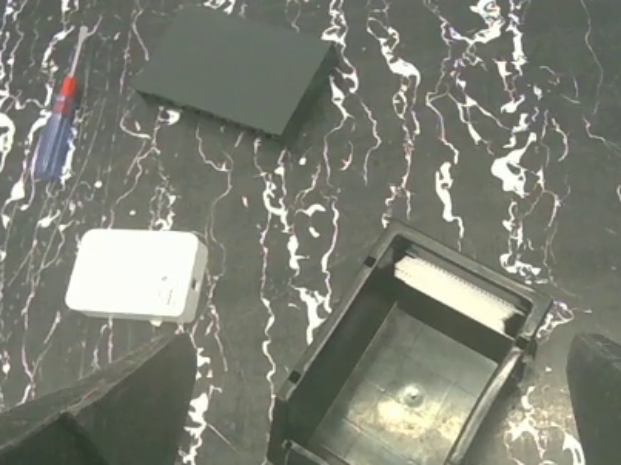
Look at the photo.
In this image, the depth of the spot at x=586, y=282 is roughly 473 mm.
Relative to the camera, the spot at x=107, y=294 sits at a depth of 549 mm.
Of the two, the spot at x=459, y=62 and the spot at x=359, y=422, the one nearest the camera is the spot at x=359, y=422.
The distance from the camera to the spot at x=572, y=225 is 493 mm.
Judging by eye, the spot at x=520, y=450 is 440 mm from the camera.
The distance from the spot at x=359, y=422 to the spot at x=459, y=62 is 318 mm.
